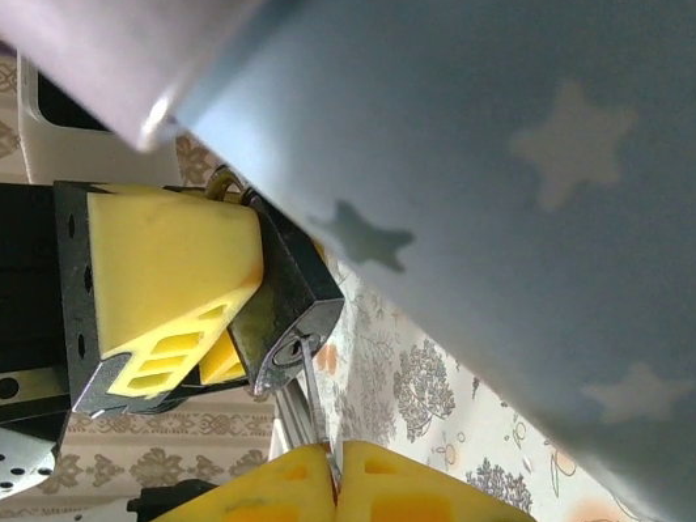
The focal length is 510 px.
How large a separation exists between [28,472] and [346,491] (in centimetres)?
22.1

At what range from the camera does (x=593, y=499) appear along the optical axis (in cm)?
15.4

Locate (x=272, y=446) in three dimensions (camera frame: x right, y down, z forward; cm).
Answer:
(-10.7, 26.3, 71.0)

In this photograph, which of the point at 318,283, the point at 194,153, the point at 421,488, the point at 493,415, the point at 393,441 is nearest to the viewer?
the point at 421,488

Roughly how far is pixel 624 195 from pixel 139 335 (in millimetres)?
88

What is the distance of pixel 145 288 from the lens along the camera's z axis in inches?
3.86

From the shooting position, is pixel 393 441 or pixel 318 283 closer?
pixel 318 283

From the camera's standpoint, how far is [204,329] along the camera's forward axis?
0.105 meters

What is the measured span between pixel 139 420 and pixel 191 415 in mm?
69

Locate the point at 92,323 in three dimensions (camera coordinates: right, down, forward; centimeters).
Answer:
(-5.3, 1.3, 10.2)

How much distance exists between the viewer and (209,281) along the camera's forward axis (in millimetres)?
97

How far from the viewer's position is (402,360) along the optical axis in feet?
0.995

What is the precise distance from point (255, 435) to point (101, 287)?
0.673 m

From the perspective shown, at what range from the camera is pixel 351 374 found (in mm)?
393

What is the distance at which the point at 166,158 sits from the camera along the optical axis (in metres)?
0.177

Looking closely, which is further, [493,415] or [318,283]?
[493,415]

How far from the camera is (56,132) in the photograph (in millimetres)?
157

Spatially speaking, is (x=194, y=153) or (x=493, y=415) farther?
(x=194, y=153)

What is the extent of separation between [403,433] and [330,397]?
16.3 cm

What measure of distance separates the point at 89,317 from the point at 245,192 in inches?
1.64

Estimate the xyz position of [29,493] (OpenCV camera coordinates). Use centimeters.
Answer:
(-42.1, 30.7, 64.3)

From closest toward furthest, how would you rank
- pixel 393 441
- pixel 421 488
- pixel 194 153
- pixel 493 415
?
pixel 421 488, pixel 493 415, pixel 393 441, pixel 194 153

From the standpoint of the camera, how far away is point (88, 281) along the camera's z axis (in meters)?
0.107
